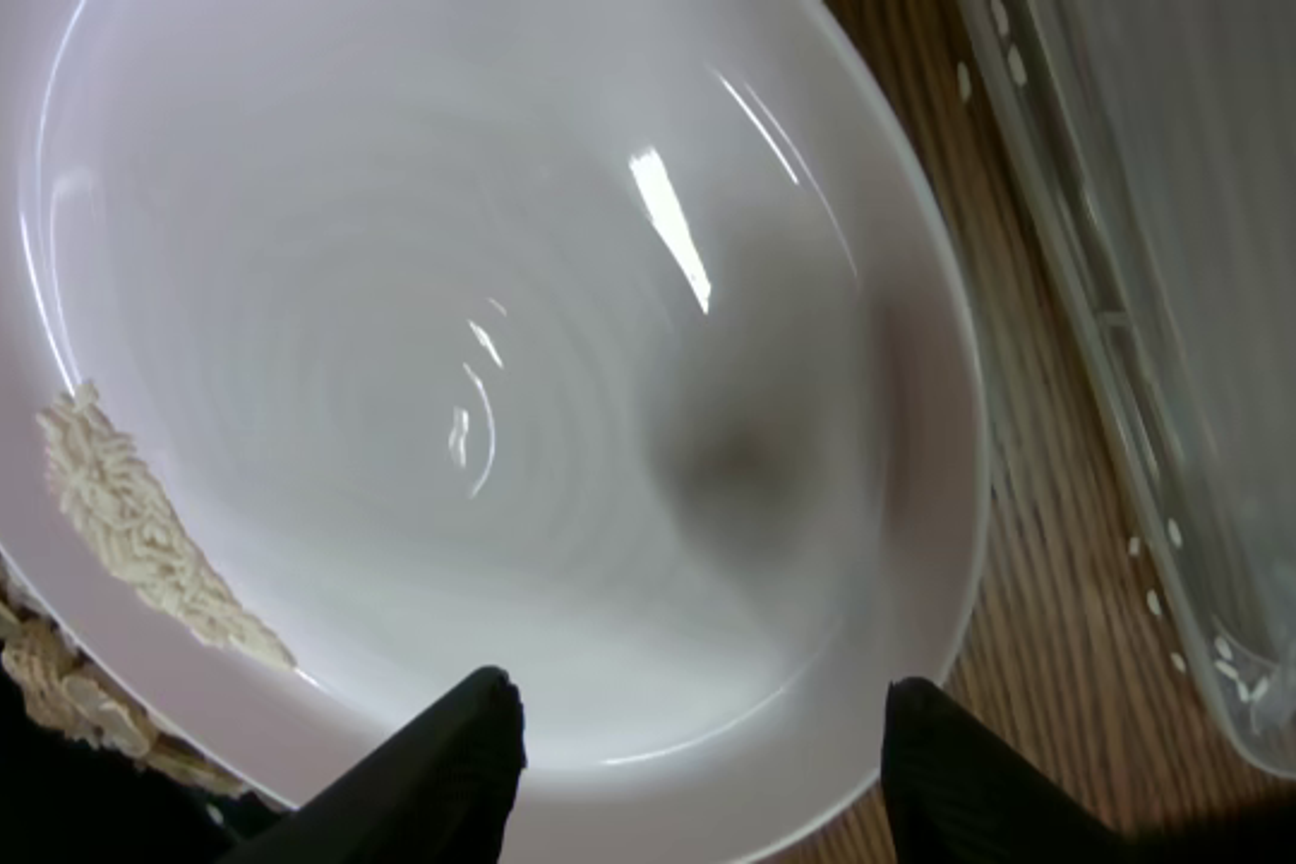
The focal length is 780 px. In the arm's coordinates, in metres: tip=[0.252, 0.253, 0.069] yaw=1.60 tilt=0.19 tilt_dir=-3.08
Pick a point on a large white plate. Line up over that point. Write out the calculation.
Large white plate: at (459, 260)
Spot straight below the gripper: (703, 505)
Error right in the picture ≈ -0.049 m
Error up in the picture ≈ 0.050 m
Picture right, in the arm's axes = (cos(yaw), sin(yaw)) = (cos(1.60), sin(1.60)) = (-0.029, 1.000)
Picture up, in the arm's axes = (-sin(yaw), cos(yaw)) = (-1.000, -0.029)
Move = error right × picture right + error up × picture up = -0.049 × (-0.029, 1.000) + 0.050 × (-1.000, -0.029) = (-0.049, -0.050) m
Target = tip + move = (0.252, 0.253) + (-0.049, -0.050) = (0.203, 0.203) m
Length of the move = √((-0.049)² + (-0.050)²) = 0.070 m
Lined up to begin with (within 0.02 m)? 0.070 ≥ 0.02, so no
